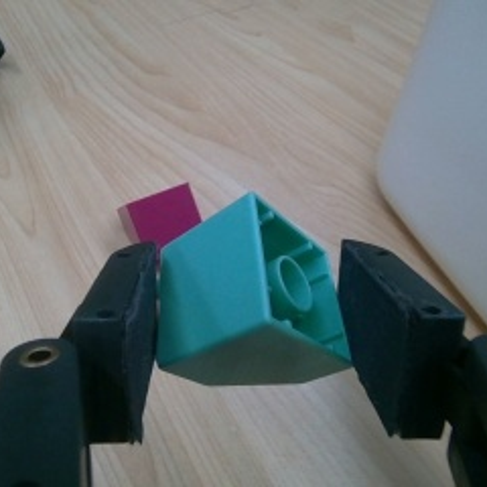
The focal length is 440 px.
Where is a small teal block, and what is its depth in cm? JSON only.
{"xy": [250, 315], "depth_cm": 6.9}
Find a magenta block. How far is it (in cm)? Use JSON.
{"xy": [161, 216], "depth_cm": 20.1}
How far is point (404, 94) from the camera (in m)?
0.200
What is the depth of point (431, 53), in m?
0.176
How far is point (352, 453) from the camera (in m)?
0.165
